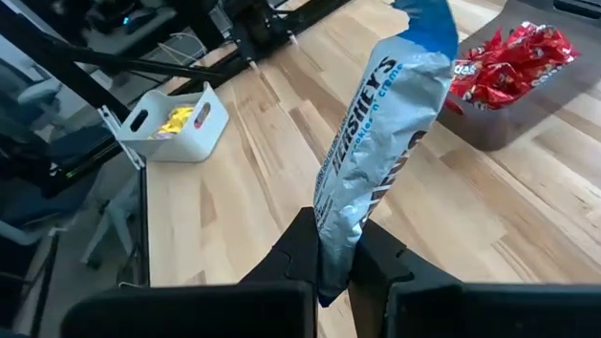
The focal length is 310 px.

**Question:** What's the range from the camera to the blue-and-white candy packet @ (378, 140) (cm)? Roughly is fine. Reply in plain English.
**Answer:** Maybe 8 cm.

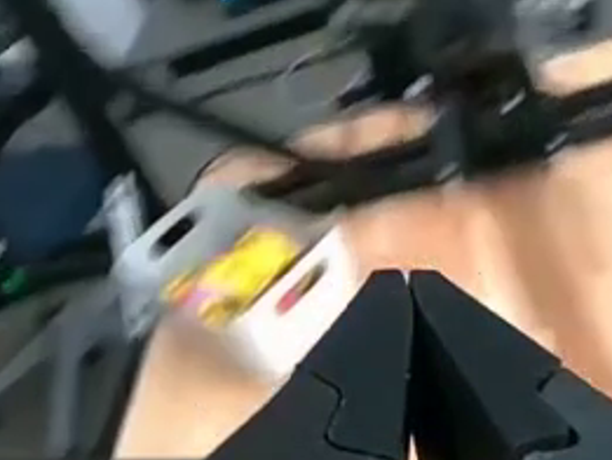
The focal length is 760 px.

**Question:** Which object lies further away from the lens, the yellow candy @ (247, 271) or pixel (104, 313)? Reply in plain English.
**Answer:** Pixel (104, 313) sits farther back.

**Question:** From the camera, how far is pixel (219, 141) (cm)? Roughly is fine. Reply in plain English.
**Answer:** Looks like 75 cm.

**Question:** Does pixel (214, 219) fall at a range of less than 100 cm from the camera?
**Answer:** Yes.

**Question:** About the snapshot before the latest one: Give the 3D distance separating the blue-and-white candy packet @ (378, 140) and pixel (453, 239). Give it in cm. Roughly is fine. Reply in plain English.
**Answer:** That's roughly 30 cm.

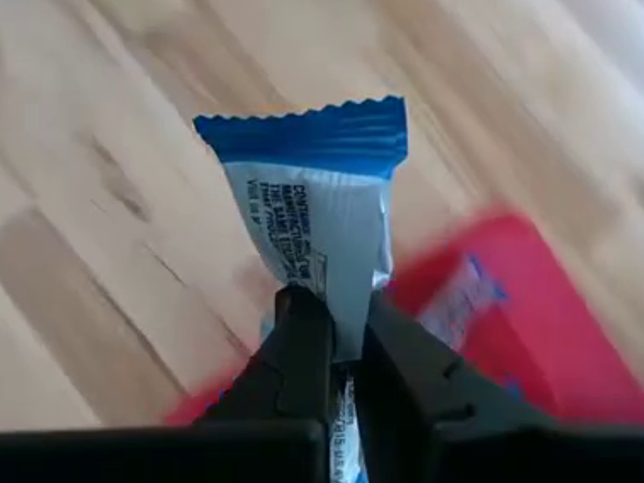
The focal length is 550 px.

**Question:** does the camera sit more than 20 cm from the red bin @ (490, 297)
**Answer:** Yes.

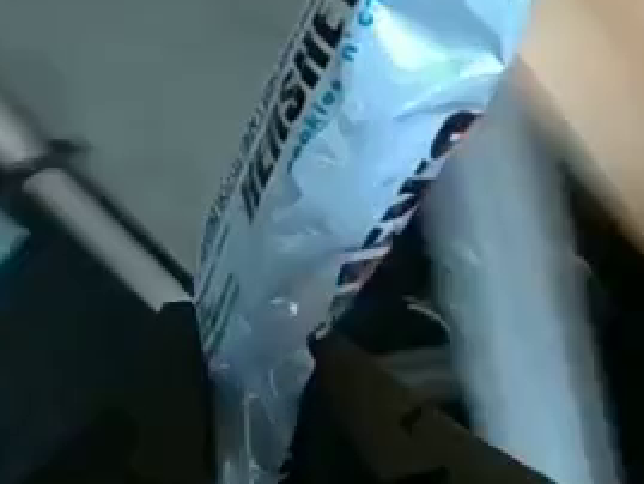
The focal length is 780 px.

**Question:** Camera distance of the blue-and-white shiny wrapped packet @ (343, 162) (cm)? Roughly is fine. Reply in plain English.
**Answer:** The depth is 8 cm.

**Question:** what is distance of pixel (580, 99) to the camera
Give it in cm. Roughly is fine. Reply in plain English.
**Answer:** Around 22 cm.

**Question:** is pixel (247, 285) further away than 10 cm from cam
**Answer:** No.

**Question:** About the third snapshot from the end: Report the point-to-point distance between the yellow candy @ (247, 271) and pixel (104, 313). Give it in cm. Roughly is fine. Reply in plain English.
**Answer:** The distance is about 150 cm.

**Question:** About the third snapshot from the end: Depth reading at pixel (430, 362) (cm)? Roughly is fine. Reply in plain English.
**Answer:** It's roughly 9 cm from the lens.

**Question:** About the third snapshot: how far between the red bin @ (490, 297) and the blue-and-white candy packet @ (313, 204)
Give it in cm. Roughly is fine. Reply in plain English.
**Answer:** 24 cm or so.

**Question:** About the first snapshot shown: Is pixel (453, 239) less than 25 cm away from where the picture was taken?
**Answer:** No.

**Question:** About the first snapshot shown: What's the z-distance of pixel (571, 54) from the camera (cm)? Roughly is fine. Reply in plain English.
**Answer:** 33 cm.

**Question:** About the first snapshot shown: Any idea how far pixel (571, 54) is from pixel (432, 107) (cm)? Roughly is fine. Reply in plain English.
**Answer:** Approximately 39 cm.

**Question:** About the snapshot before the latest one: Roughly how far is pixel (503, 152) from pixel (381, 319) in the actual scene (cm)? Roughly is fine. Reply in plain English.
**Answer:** roughly 26 cm

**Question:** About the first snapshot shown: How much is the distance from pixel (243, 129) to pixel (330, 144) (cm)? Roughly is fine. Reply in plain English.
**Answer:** That's roughly 20 cm.

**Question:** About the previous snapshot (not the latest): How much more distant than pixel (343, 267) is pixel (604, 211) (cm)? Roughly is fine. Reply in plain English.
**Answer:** Estimated 23 cm.

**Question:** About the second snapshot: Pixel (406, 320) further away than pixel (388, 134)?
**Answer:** No.

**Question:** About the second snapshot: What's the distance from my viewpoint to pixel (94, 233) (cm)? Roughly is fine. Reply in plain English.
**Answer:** It's 90 cm away.

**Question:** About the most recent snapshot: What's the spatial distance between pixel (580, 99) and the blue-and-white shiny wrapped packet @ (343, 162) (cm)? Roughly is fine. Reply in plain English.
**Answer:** About 16 cm.

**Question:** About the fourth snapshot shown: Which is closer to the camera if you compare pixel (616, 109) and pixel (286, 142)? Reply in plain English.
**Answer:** Pixel (286, 142) is nearer.

